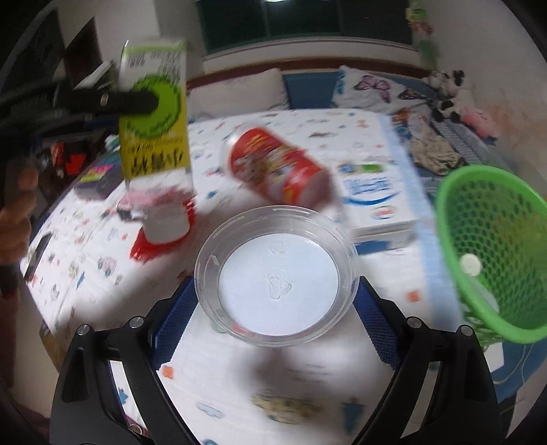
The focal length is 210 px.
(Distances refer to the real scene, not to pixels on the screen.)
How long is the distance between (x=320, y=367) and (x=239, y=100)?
1.241 meters

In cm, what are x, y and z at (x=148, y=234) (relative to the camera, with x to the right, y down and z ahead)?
(-10.2, 1.1, 14.8)

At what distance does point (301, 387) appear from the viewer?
4.58 inches

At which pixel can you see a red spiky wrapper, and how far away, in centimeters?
[149,249], 22.5 centimeters

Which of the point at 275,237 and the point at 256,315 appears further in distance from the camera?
the point at 275,237

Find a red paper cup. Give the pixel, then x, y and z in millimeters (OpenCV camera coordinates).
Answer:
(277, 171), at (2, -50, 211)

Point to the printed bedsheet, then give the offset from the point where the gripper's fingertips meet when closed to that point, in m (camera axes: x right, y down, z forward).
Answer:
(308,394), offset (0.022, 0.087, -0.018)

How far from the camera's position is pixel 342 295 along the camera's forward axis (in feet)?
0.332

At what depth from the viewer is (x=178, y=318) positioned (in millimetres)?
81

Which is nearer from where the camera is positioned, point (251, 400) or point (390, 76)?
point (251, 400)

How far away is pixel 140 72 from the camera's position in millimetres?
95

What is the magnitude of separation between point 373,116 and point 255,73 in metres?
1.240

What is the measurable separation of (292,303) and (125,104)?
0.153 meters

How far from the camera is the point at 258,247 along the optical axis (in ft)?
0.402

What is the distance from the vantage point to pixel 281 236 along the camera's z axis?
124 millimetres

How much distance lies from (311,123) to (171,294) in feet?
1.451

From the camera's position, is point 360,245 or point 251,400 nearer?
point 251,400

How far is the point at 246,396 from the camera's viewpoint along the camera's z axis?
0.376 ft

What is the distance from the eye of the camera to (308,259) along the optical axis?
0.377 feet

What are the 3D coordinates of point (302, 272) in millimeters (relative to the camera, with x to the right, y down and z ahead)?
(15, 28, 112)

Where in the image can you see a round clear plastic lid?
[277, 277]

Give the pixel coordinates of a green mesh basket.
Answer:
(496, 260)
